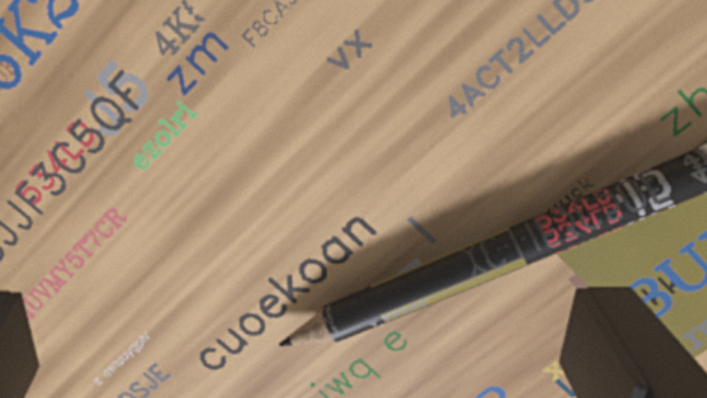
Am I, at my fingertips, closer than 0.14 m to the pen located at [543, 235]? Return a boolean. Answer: True
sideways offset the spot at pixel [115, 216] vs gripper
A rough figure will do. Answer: Left 0.05 m
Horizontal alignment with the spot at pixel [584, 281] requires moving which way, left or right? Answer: Right
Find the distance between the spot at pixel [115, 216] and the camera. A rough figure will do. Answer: Approximately 0.18 m
